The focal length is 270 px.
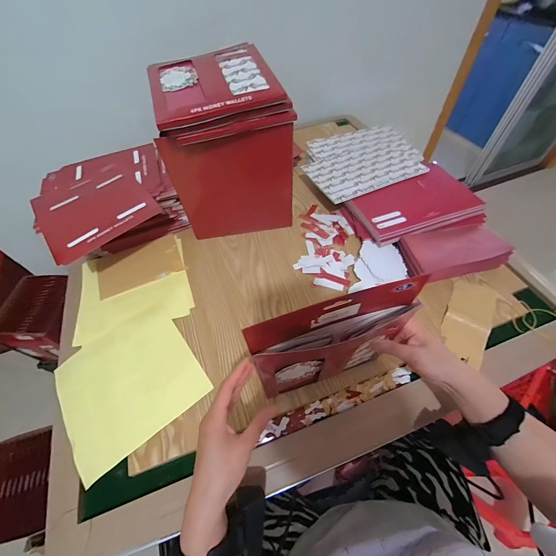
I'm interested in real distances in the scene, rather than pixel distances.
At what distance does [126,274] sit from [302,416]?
44.3 cm

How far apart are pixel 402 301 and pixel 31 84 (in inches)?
46.03

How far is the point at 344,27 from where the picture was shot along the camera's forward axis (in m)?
0.983

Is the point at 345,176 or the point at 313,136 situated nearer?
the point at 345,176

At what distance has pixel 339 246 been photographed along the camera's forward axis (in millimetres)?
579

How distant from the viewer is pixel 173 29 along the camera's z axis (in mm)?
1069

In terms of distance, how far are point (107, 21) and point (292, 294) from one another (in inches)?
50.24

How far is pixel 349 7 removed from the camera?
3.069ft

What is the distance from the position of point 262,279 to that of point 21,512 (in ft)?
2.274

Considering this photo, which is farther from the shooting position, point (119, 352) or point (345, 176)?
point (345, 176)

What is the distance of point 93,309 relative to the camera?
0.509 meters

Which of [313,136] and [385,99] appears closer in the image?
[313,136]

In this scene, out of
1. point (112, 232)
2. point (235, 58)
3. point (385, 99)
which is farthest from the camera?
point (385, 99)

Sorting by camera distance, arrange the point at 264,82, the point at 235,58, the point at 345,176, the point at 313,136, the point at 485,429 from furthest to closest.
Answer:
the point at 313,136, the point at 345,176, the point at 235,58, the point at 264,82, the point at 485,429

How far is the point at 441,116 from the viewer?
3.456 feet

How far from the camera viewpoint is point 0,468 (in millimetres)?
550

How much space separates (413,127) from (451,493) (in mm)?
1192

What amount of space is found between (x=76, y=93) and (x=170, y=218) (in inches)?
30.05

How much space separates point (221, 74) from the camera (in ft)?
1.326

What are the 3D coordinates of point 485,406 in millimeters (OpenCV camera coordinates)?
(245, 152, 313)

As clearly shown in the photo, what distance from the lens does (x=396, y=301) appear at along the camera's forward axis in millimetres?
292

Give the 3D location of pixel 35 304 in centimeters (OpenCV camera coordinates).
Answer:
(-73.8, 8.0, 80.8)

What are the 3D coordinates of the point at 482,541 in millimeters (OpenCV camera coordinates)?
(327, 422, 425)
